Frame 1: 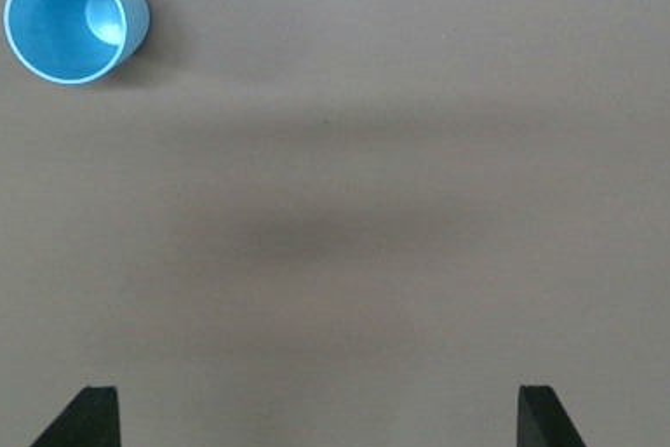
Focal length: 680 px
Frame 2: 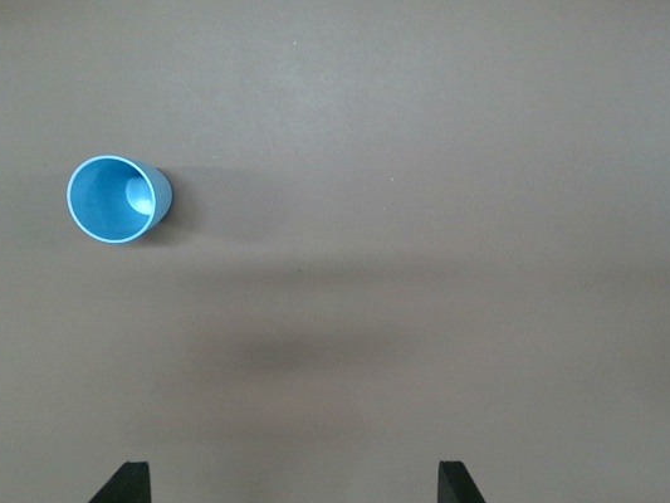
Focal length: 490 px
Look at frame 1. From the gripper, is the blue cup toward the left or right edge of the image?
left
